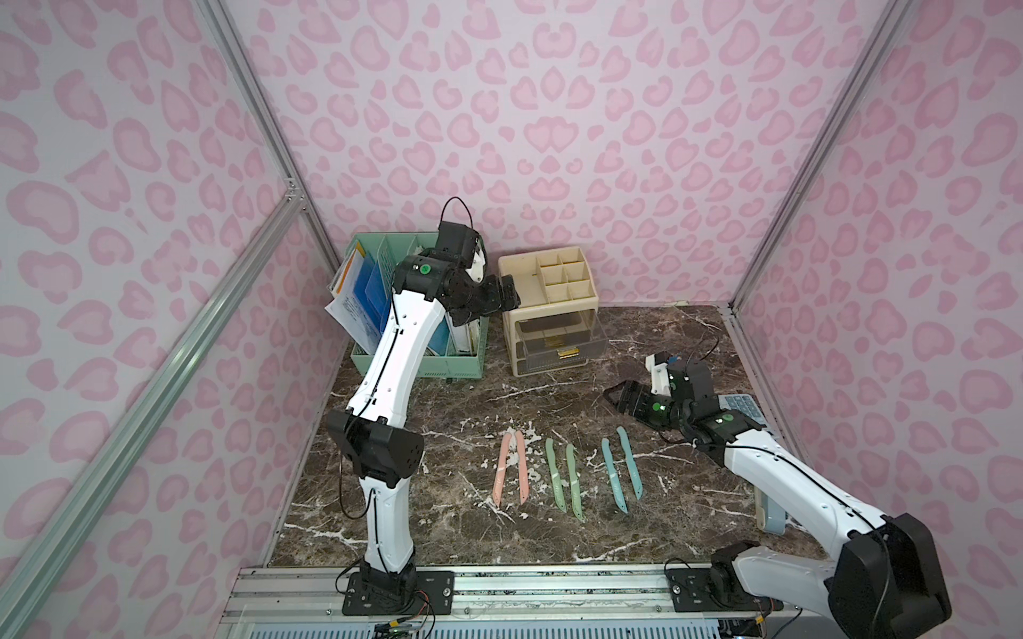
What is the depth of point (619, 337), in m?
1.159
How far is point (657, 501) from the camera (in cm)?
86.0
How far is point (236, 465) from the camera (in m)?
0.781
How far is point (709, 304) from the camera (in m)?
1.260
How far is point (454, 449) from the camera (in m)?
0.940
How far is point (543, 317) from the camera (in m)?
0.891
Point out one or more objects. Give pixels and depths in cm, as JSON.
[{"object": "beige three-drawer organizer", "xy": [553, 325], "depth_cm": 97.3}, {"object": "teal fruit knife", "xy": [616, 484], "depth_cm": 88.0}, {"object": "aluminium front rail", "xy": [300, 596], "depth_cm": 76.5}]
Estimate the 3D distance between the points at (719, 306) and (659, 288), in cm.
21.0
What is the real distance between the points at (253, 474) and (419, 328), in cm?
59.4
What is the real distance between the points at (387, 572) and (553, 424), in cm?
47.8
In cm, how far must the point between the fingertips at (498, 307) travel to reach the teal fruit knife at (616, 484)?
46.7
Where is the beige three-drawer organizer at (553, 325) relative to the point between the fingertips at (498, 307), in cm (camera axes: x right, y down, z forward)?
12.3, 3.2, 15.3
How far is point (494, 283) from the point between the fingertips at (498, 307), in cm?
10.8
